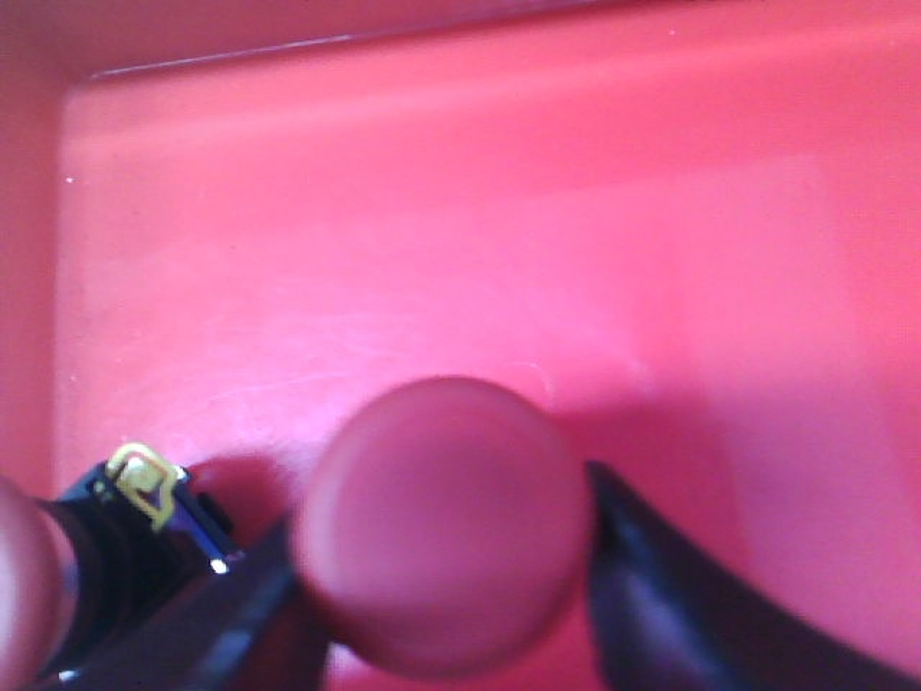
Prompt: By how much, and which way, is the red button located at [448, 540] off to the side of the gripper?
Response: 0.4cm left

